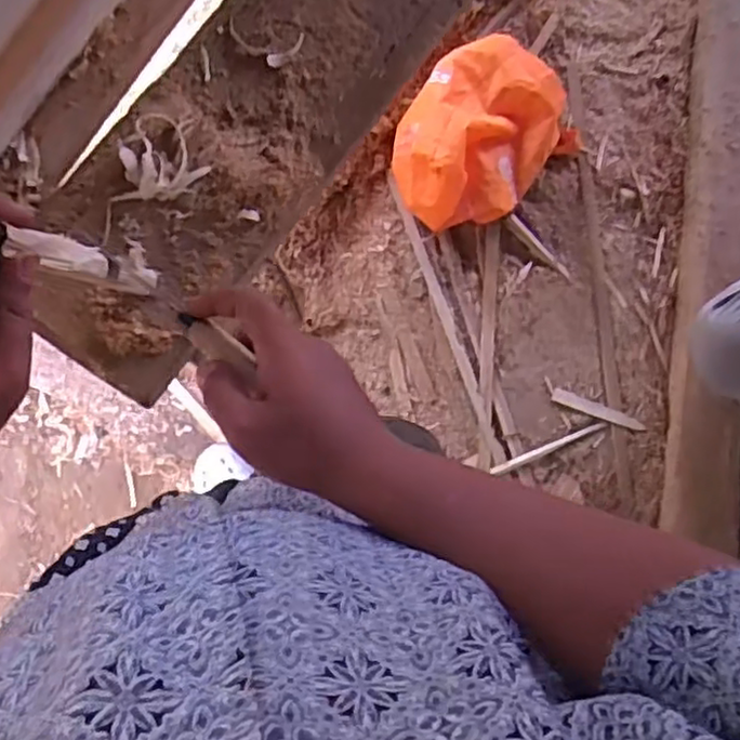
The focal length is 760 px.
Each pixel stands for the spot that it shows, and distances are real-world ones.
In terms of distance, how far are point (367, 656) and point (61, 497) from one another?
128.5 centimetres

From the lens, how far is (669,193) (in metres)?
1.490

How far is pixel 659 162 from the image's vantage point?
150.0 centimetres

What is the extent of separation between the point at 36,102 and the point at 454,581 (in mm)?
495

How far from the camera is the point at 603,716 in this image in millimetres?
269

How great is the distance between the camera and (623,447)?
137.3cm

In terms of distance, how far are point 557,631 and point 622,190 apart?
4.278 ft

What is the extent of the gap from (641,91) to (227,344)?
1.344 meters

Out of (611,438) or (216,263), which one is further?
(611,438)

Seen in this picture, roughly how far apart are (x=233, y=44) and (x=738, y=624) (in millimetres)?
556

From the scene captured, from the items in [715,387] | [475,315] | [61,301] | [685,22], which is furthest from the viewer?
[685,22]

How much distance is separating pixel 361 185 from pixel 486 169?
22.7 cm

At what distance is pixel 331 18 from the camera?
643 mm

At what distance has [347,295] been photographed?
4.386ft

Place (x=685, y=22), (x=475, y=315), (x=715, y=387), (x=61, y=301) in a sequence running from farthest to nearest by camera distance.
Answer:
1. (x=685, y=22)
2. (x=475, y=315)
3. (x=715, y=387)
4. (x=61, y=301)

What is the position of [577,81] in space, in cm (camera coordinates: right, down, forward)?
(41.6, -57.9, 152.3)

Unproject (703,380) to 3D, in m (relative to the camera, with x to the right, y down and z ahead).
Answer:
(0.560, 0.017, 1.273)

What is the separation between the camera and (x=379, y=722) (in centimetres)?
23.5

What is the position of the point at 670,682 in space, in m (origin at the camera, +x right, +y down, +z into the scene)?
(0.112, 0.116, 0.283)

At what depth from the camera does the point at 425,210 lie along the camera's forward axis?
1.322 metres

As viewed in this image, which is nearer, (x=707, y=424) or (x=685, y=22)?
(x=707, y=424)

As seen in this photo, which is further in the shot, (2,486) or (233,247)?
(2,486)

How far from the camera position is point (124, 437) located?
1.371 meters
